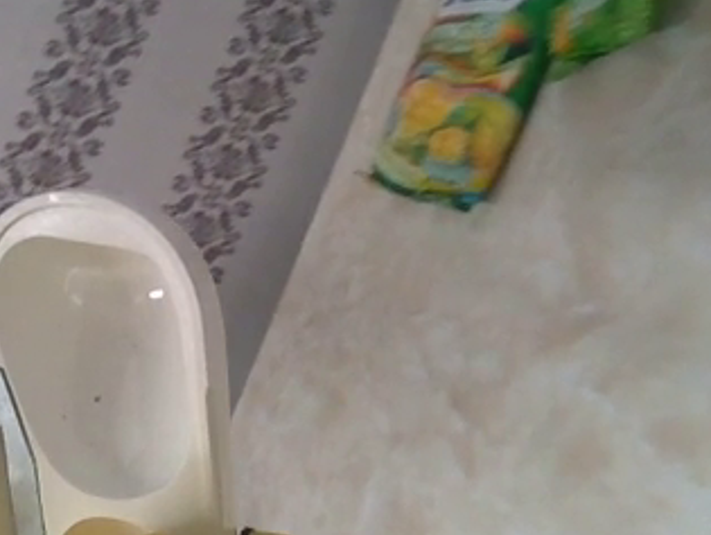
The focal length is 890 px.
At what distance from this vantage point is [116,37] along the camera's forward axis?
0.676 m

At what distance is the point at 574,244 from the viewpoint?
401 millimetres

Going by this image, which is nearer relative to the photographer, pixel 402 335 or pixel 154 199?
pixel 402 335

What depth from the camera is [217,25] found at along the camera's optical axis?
703 mm

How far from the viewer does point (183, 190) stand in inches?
28.10

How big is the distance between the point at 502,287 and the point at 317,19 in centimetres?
37.9

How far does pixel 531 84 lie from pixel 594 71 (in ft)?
0.130

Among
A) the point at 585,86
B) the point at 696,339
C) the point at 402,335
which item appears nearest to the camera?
the point at 696,339

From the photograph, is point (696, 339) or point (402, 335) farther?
point (402, 335)

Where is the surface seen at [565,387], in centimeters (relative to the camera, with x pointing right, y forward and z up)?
(8.3, 37.4, -4.8)

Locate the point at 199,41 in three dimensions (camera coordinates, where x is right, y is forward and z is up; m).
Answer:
(-0.125, 0.700, 0.181)

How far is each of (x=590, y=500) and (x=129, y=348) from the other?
0.290m

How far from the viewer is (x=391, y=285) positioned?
53.8 cm

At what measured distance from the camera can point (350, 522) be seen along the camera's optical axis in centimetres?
47.9

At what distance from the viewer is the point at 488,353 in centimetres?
42.9

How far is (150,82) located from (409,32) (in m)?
0.205

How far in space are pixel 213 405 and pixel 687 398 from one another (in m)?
0.274

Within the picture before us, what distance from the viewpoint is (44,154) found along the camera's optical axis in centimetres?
66.9

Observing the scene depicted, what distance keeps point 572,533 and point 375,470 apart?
153mm

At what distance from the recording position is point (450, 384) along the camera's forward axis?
0.446 m

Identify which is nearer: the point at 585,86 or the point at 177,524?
the point at 177,524

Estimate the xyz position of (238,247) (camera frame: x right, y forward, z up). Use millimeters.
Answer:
(-98, 737, 17)

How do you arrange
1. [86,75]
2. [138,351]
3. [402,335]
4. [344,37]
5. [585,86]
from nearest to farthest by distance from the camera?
[138,351] → [585,86] → [402,335] → [86,75] → [344,37]
